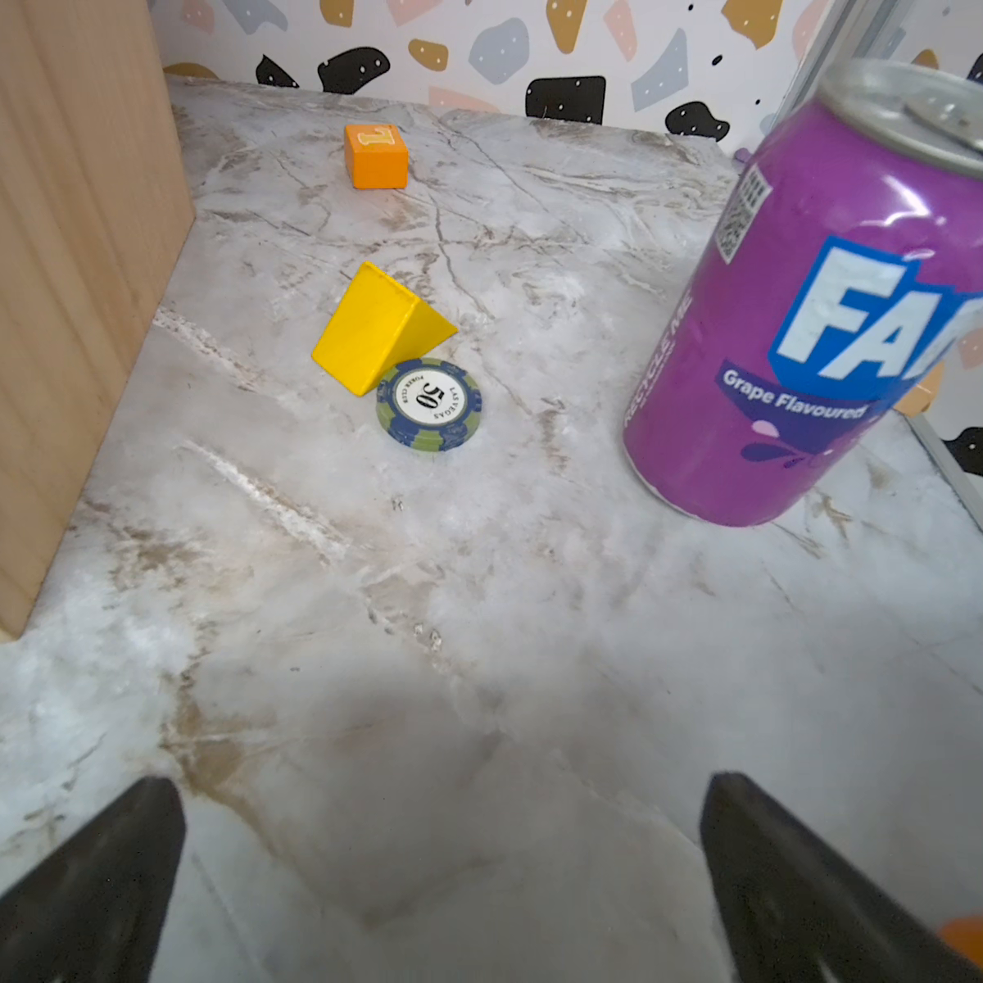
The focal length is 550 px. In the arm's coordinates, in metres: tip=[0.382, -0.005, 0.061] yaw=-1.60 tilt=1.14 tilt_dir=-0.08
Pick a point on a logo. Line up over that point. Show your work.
Logo: at (869, 329)
Spot straight below the gripper: (426, 848)
Gap right in the image ≈ 0.092 m
Gap up in the image ≈ 0.086 m
Image right, in the arm's axes = (cos(yaw), sin(yaw)) = (cos(-1.60), sin(-1.60)) = (-0.029, -1.000)
Image up, in the arm's axes = (-sin(yaw), cos(yaw)) = (1.000, -0.029)
Move = gap right × image right + gap up × image up = 0.092 × (-0.029, -1.000) + 0.086 × (1.000, -0.029) = (0.083, -0.094) m
Goal = tip + move = (0.382, -0.005) + (0.083, -0.094) = (0.465, -0.099) m
Distance to move = √(0.083² + (-0.094)²) = 0.125 m
Lined up to begin with (within 0.02 m)? 0.125 ≥ 0.02, so no
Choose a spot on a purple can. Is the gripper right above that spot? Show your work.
Purple can: at (880, 230)
Spot straight below the gripper: (426, 848)
Gap right in the image ≈ 0.083 m
Gap up in the image ≈ 0.092 m
Image right, in the arm's axes = (cos(yaw), sin(yaw)) = (cos(-1.60), sin(-1.60)) = (-0.029, -1.000)
Image up, in the arm's axes = (-sin(yaw), cos(yaw)) = (1.000, -0.029)
Move = gap right × image right + gap up × image up = 0.083 × (-0.029, -1.000) + 0.092 × (1.000, -0.029) = (0.090, -0.086) m
Goal = tip + move = (0.382, -0.005) + (0.090, -0.086) = (0.472, -0.091) m
Distance to move = √(0.090² + (-0.086)²) = 0.124 m
Lined up (within 0.02 m)? 0.124 ≥ 0.02, so no
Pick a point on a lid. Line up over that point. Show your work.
Lid: at (929, 114)
Spot straight below the gripper: (426, 848)
Gap right in the image ≈ 0.095 m
Gap up in the image ≈ 0.113 m
Image right, in the arm's axes = (cos(yaw), sin(yaw)) = (cos(-1.60), sin(-1.60)) = (-0.029, -1.000)
Image up, in the arm's axes = (-sin(yaw), cos(yaw)) = (1.000, -0.029)
Move = gap right × image right + gap up × image up = 0.095 × (-0.029, -1.000) + 0.113 × (1.000, -0.029) = (0.110, -0.098) m
Goal = tip + move = (0.382, -0.005) + (0.110, -0.098) = (0.492, -0.103) m
Distance to move = √(0.110² + (-0.098)²) = 0.147 m
Lined up to begin with (within 0.02 m)? 0.147 ≥ 0.02, so no
